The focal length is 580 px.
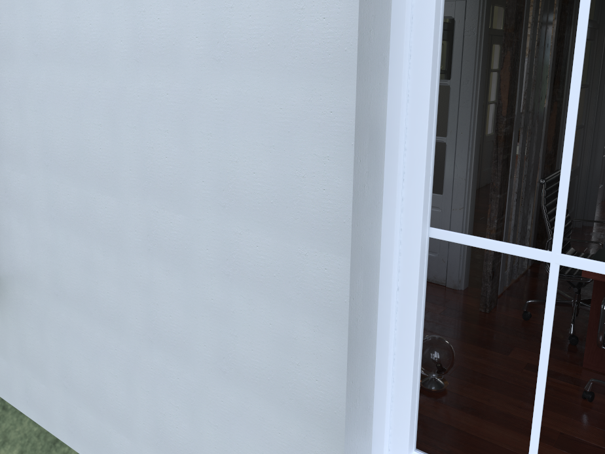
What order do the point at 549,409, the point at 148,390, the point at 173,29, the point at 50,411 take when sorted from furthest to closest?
the point at 549,409, the point at 50,411, the point at 148,390, the point at 173,29

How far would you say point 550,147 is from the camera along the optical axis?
4854 mm

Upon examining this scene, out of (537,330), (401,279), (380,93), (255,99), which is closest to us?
(380,93)

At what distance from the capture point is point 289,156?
5.27ft

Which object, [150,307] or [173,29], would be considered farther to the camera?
[150,307]

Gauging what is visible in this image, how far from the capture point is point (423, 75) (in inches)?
46.6

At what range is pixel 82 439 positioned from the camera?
2711mm

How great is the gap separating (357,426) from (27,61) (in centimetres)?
193

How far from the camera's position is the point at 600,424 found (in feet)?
9.70

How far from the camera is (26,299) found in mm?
2767

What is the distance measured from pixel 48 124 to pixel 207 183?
92 centimetres

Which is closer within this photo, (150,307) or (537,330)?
(150,307)

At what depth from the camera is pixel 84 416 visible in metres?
2.66

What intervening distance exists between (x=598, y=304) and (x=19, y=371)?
10.3 feet

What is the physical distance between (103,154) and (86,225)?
0.33 meters

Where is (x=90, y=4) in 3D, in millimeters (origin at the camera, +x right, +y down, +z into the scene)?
(-745, -782, 2005)

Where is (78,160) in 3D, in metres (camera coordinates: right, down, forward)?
(-0.87, -0.26, 2.26)

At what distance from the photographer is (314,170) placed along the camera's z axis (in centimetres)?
156

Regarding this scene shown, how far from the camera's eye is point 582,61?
1016 millimetres

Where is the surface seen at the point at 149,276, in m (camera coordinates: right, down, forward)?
(-0.55, 0.18, 2.13)

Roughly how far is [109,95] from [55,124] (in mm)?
393

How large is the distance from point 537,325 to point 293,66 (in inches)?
124

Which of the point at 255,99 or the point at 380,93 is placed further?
the point at 255,99
